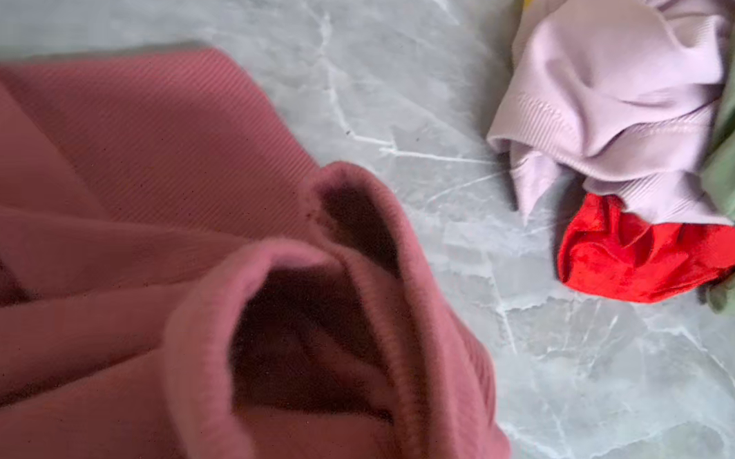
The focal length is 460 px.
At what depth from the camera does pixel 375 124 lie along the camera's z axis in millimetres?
226

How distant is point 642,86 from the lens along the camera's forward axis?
198 millimetres

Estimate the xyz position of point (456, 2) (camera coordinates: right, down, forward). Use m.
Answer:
(0.054, -0.126, 0.266)

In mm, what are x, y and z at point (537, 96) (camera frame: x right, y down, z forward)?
(85, -62, 218)

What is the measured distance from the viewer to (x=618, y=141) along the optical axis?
0.216 meters

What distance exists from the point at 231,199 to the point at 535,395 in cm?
17.0

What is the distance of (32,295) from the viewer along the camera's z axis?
0.143 m

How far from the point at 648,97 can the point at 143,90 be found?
217mm

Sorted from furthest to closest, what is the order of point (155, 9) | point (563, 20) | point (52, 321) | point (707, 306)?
point (707, 306), point (563, 20), point (155, 9), point (52, 321)

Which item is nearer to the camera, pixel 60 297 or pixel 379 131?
pixel 60 297

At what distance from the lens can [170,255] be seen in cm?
15.7

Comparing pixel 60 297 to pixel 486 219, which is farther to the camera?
pixel 486 219

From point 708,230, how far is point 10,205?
0.328 metres

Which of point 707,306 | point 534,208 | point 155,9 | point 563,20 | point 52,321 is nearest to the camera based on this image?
point 52,321

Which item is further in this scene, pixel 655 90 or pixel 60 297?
pixel 655 90

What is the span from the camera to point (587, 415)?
0.798 ft

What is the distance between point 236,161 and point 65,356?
8.4cm

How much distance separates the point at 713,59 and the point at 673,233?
0.120 m

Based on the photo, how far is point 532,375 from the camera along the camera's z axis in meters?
0.234

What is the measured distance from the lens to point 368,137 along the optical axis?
22.3 cm

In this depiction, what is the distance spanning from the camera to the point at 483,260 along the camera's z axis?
0.772 feet

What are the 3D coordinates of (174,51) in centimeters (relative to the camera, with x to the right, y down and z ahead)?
(-7.4, -6.6, 19.6)

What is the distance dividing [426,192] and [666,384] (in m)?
0.199
